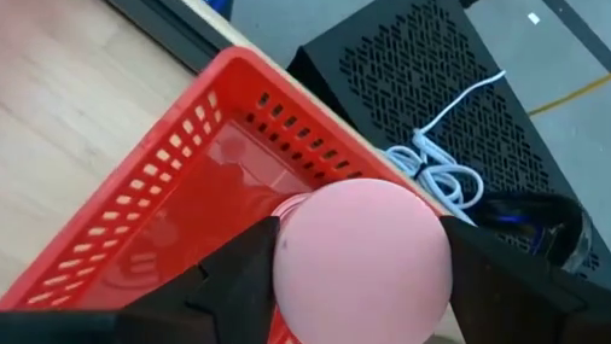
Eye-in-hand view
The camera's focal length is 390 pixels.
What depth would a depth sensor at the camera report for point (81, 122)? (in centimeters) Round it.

18 cm.

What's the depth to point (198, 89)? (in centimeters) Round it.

14 cm.

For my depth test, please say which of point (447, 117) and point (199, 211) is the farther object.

Point (447, 117).

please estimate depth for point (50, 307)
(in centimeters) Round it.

15 cm.

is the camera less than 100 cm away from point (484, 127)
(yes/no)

Yes.

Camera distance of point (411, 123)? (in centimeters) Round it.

54 cm.

